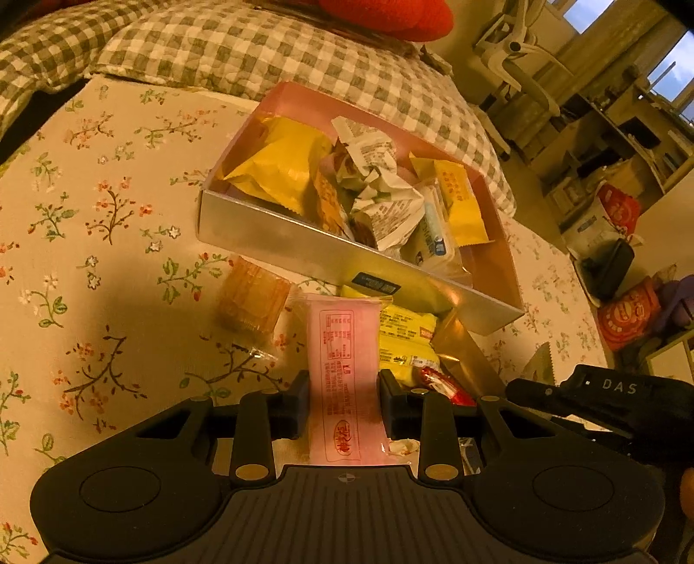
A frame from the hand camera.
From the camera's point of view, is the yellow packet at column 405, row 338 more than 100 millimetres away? Yep.
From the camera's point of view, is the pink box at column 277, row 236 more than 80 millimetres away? Yep.
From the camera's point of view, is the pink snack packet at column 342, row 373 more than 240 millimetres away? Nope.
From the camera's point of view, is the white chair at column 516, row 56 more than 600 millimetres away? Yep.
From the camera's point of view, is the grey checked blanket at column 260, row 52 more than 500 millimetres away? Nope.
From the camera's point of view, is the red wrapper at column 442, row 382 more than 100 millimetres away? Yep.
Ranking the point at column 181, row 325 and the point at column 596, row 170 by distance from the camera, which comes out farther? The point at column 596, row 170.
